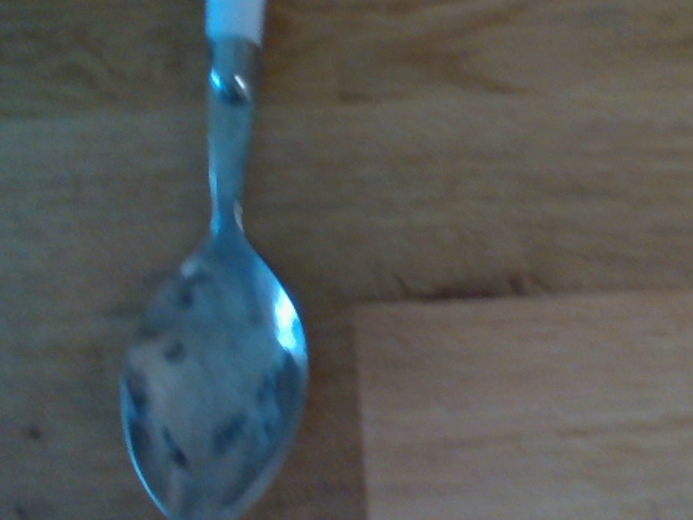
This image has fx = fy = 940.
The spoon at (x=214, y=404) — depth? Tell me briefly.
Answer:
The spoon at (x=214, y=404) is at a depth of 22.3 cm.
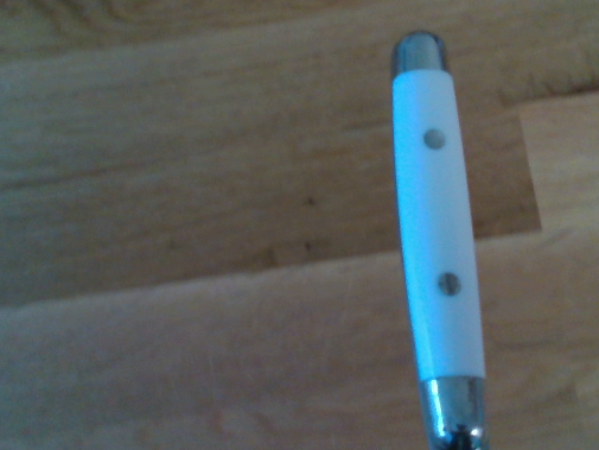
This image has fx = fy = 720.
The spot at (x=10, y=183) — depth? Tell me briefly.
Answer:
The spot at (x=10, y=183) is at a depth of 27.5 cm.
